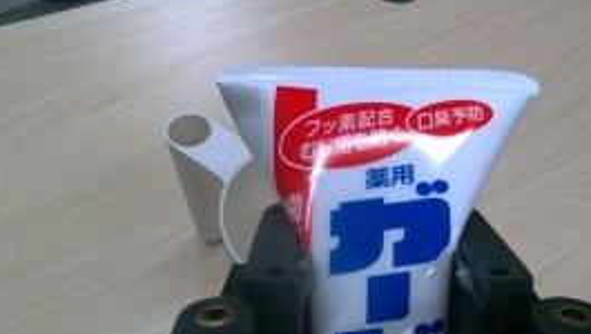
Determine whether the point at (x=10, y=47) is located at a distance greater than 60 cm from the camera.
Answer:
Nope.
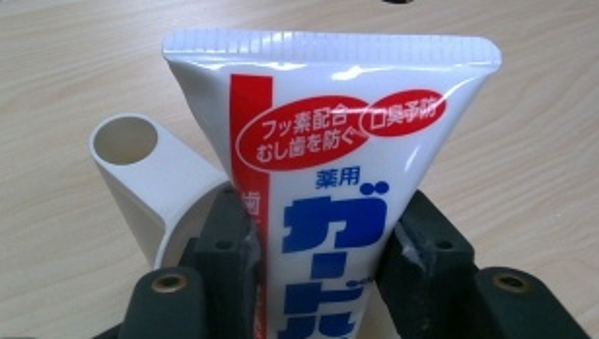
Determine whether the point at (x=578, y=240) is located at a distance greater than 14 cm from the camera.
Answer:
Yep.
